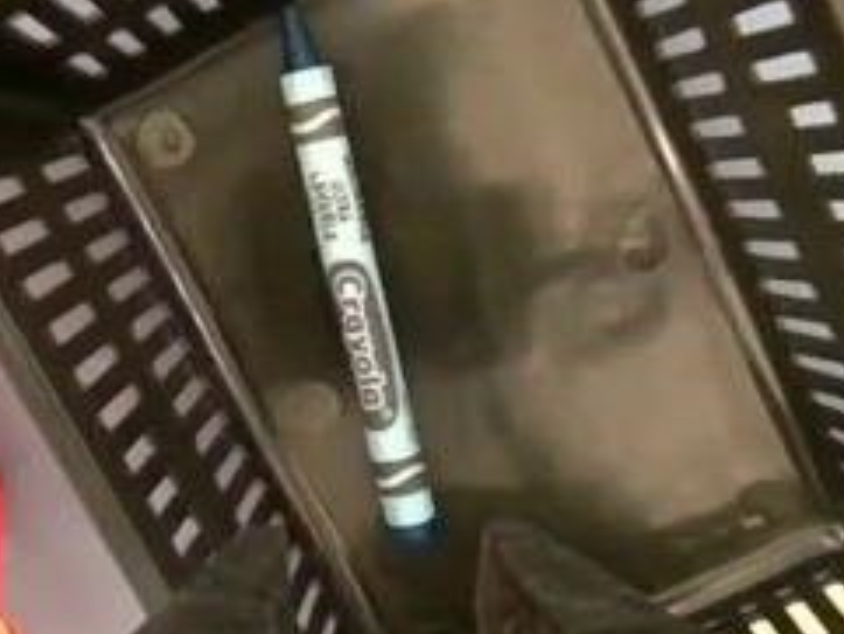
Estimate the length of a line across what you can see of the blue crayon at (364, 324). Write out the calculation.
Physical size: about 8.6 cm
Endpoints: (290, 11), (413, 529)
Size in the image = sqrt((413 - 290)^2 + (529 - 11)^2) = 532 px
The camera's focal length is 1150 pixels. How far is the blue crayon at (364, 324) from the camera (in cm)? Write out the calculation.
Depth = focal length * physical size / size in the image = 1150 * 8.6 / 532 = 18.6 cm
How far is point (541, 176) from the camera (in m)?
0.187
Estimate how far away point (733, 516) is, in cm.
20.1
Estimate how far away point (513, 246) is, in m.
0.191
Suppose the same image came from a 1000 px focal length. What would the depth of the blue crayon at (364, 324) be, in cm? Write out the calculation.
Depth = focal length * physical size / size in the image = 1000 * 8.6 / 532 = 16.2 cm
